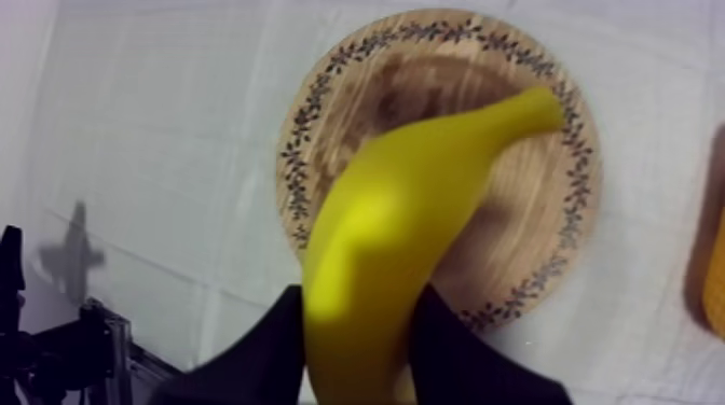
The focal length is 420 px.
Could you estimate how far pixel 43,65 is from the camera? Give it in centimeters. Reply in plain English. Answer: The depth of pixel 43,65 is 53.9 centimetres.
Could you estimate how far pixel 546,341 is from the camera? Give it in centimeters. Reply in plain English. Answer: The depth of pixel 546,341 is 36.0 centimetres.
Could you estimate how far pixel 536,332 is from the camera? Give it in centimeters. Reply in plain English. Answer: The depth of pixel 536,332 is 36.2 centimetres.
